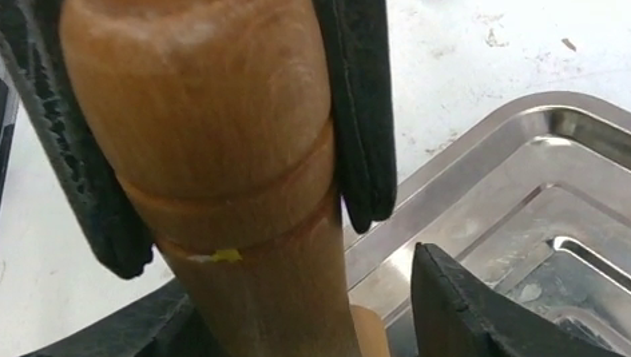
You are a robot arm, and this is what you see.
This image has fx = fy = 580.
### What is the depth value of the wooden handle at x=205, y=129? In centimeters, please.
Approx. 6.1 centimeters

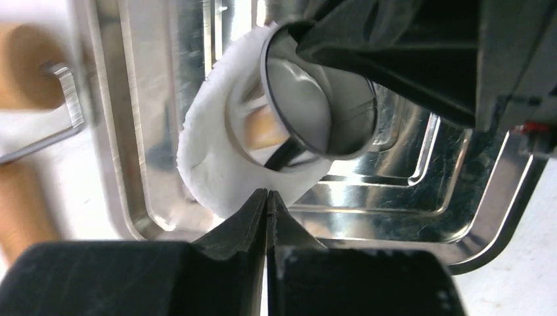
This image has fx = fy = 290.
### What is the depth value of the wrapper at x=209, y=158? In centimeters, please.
Approx. 17.5 centimeters

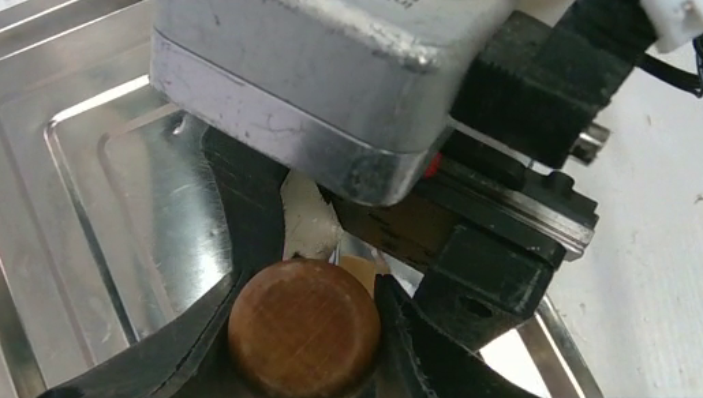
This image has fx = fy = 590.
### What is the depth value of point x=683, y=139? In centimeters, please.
Approx. 33.3 centimeters

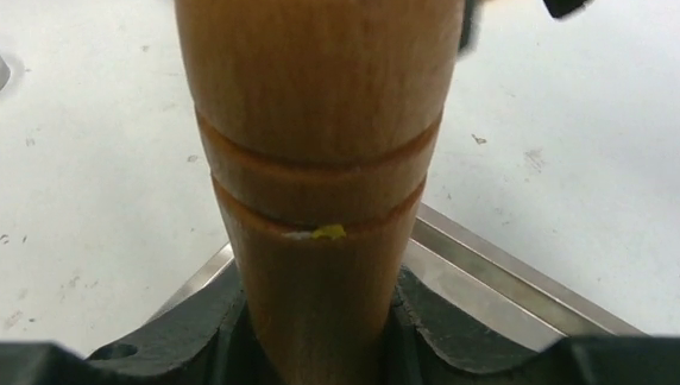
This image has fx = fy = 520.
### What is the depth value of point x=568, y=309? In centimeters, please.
Approx. 28.3 centimeters

